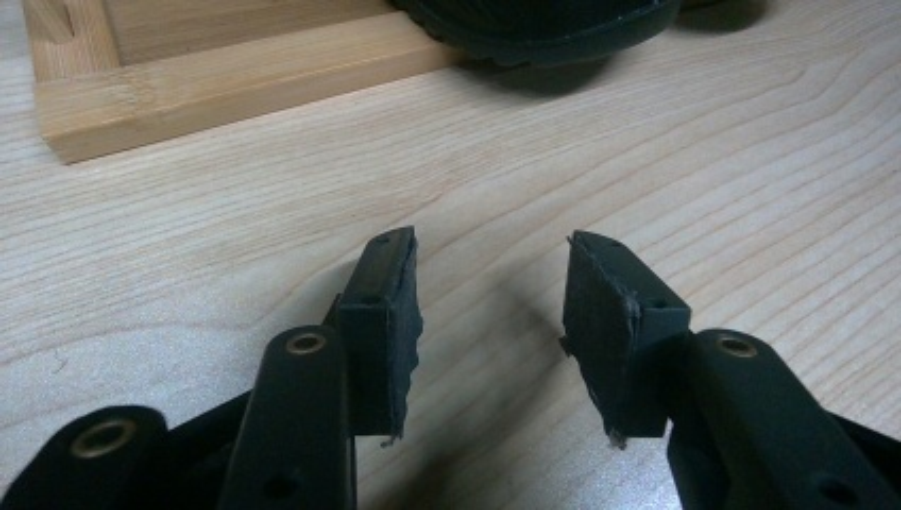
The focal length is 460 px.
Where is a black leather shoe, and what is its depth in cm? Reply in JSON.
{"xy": [542, 32], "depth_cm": 12.5}
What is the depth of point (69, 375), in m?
0.095
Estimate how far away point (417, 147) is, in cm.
13.7
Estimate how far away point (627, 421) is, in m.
0.075
